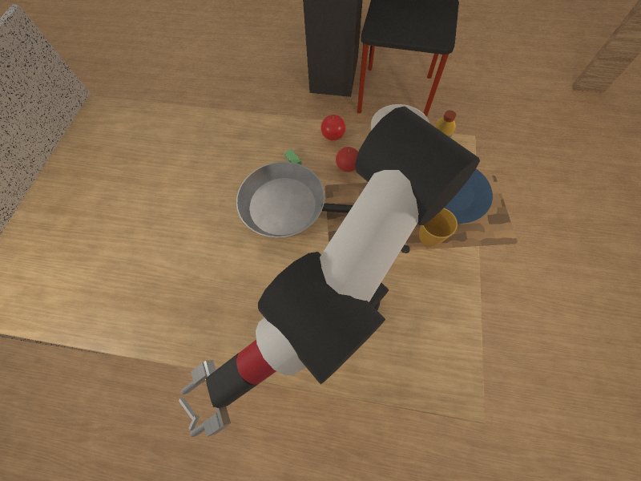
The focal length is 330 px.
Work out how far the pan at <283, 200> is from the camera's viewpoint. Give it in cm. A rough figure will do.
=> 93
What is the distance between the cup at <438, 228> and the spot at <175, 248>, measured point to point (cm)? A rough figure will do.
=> 71
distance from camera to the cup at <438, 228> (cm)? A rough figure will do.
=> 87
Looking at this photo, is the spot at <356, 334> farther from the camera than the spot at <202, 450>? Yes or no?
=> no
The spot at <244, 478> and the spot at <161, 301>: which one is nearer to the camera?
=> spot at <161, 301>
